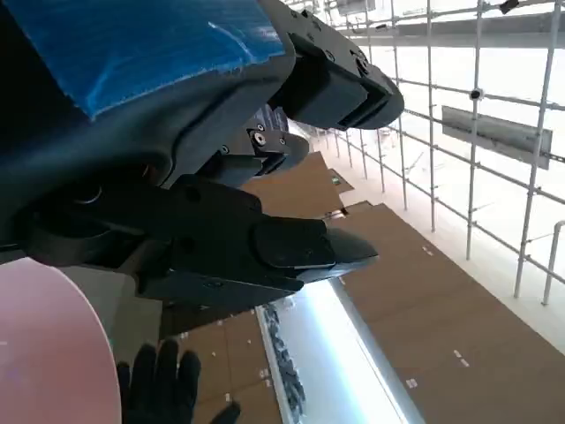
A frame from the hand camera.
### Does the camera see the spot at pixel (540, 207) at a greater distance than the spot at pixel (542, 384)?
yes

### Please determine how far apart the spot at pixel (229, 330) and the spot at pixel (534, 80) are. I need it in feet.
approx 9.2 feet

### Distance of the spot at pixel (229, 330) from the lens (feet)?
Approximately 8.7 feet.

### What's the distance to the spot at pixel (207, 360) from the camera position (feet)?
8.0 feet from the camera.

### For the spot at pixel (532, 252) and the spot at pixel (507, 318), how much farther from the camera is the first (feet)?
1.8 feet.

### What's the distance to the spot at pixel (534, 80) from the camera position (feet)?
It's 7.7 feet away.

